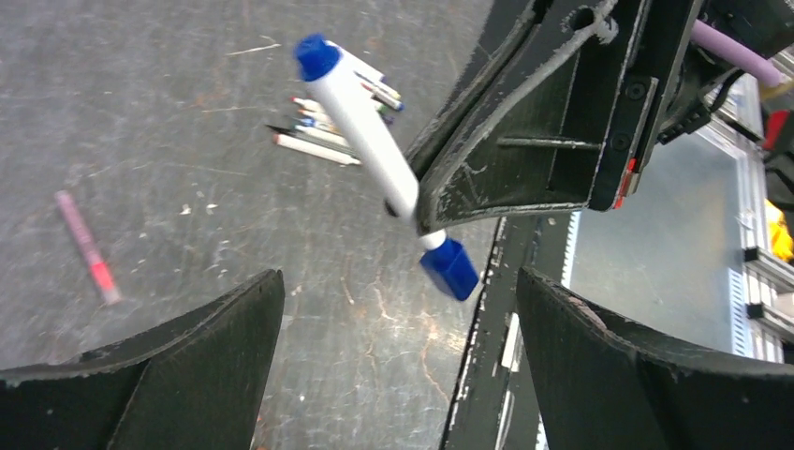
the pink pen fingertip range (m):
0.356
